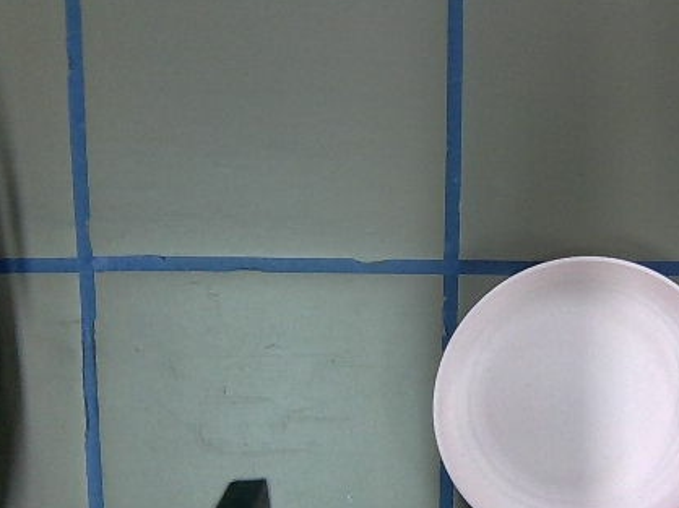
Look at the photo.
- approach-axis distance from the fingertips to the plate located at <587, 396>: 0.349 m.
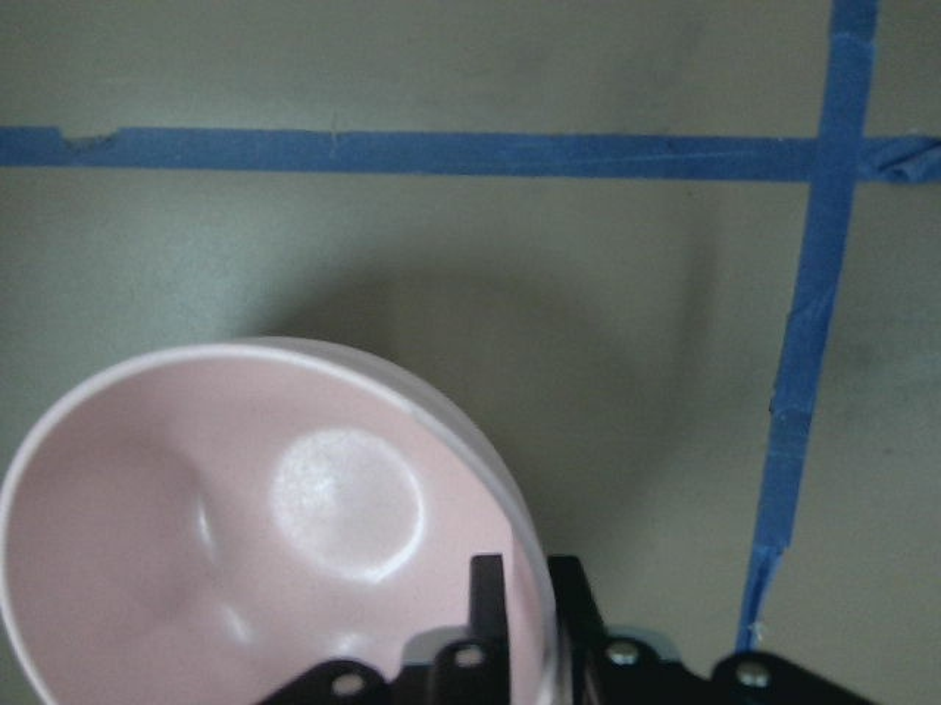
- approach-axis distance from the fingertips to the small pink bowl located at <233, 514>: 0.024 m.
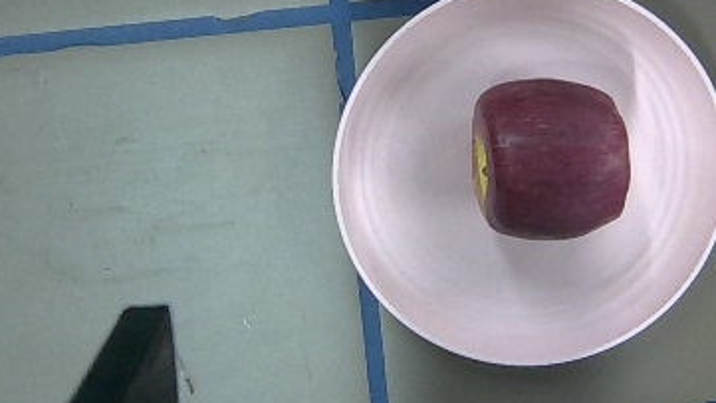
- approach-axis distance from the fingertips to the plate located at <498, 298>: 0.313 m.
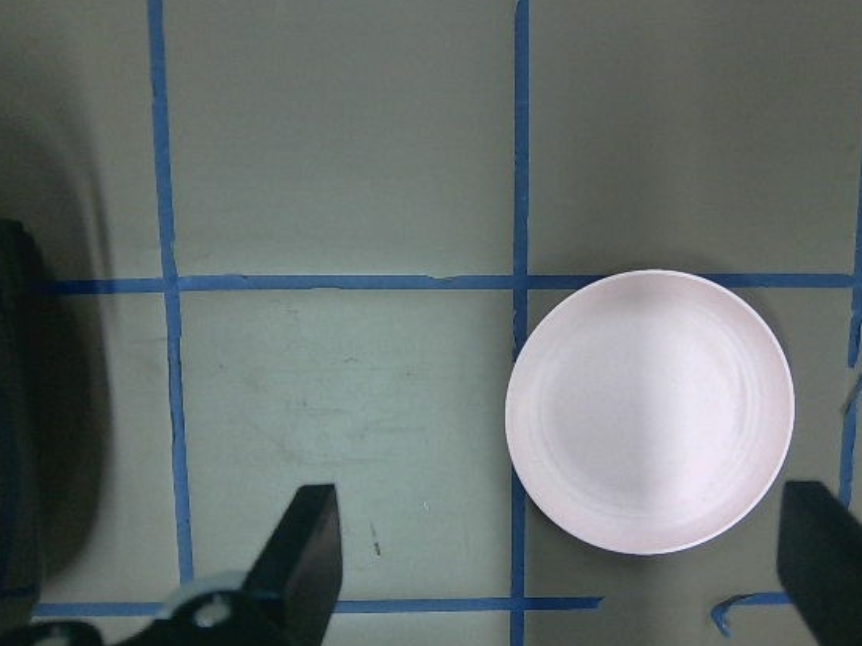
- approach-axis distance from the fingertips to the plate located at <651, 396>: 0.352 m.
